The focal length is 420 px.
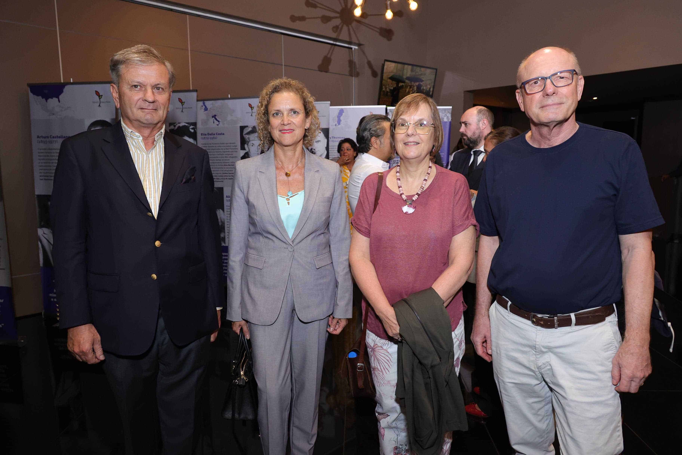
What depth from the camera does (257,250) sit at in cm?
202

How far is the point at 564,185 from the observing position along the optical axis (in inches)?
61.9

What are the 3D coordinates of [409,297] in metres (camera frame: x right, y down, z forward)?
(0.28, 0.29, 1.71)

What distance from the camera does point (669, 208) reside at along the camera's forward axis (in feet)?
34.5

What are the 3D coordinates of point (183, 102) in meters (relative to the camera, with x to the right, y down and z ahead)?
(-1.73, -1.37, 4.57)

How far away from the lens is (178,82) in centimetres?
580

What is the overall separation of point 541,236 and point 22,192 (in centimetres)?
547

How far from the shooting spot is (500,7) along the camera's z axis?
8.18 metres

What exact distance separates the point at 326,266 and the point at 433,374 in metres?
0.72

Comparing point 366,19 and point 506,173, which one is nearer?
point 506,173

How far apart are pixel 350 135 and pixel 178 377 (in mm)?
4967

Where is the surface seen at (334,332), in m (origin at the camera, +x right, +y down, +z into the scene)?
(-0.03, 0.54, 2.16)

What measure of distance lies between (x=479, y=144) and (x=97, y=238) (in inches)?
122

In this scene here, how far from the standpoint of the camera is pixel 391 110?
769 centimetres

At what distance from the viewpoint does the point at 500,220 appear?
5.83ft

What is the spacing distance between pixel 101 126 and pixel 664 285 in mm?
7350

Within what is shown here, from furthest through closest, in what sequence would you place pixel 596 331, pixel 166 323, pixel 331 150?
pixel 331 150 > pixel 166 323 > pixel 596 331

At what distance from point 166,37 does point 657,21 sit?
281 inches

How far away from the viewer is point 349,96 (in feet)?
27.1

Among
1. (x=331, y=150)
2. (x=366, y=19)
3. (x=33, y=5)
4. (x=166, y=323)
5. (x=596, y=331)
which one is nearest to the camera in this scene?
(x=596, y=331)

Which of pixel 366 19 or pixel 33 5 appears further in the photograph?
pixel 366 19

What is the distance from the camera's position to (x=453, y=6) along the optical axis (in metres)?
8.99

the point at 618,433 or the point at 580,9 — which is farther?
the point at 580,9
